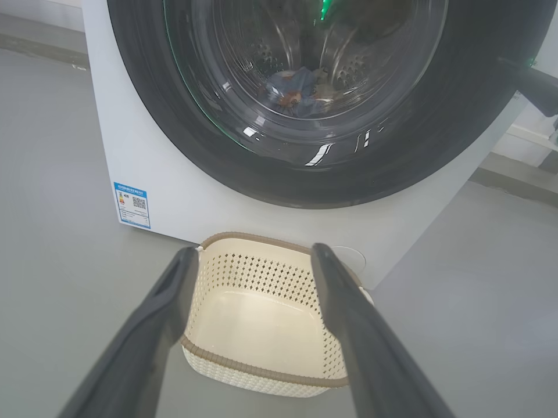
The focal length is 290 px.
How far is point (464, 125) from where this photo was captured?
324 mm

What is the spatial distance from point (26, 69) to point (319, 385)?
139.3cm

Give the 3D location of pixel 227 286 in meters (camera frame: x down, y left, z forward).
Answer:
(0.152, 0.100, 0.547)

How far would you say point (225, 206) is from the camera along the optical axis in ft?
1.679

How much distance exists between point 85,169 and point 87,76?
1.869 feet

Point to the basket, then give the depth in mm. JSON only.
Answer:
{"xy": [263, 324], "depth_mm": 525}

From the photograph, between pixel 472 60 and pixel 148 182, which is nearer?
pixel 472 60

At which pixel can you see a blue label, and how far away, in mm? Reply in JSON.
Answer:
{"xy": [131, 204], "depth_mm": 543}

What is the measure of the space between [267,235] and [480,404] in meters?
0.487

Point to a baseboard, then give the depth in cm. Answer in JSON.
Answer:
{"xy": [547, 185], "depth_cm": 125.6}

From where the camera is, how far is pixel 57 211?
1.946ft

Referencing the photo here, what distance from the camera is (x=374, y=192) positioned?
1.298 feet

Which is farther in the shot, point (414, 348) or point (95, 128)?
point (95, 128)

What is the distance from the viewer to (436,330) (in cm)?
60.8

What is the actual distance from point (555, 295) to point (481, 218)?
0.307 metres

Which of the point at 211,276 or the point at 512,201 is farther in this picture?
the point at 512,201

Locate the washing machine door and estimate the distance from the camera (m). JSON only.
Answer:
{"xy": [460, 115], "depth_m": 0.319}

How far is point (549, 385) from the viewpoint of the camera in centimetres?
57.6

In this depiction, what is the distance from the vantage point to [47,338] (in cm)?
41.6

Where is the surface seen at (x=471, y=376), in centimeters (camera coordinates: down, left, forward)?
(32.0, -36.5, 54.9)

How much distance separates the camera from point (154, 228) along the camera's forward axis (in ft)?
1.909
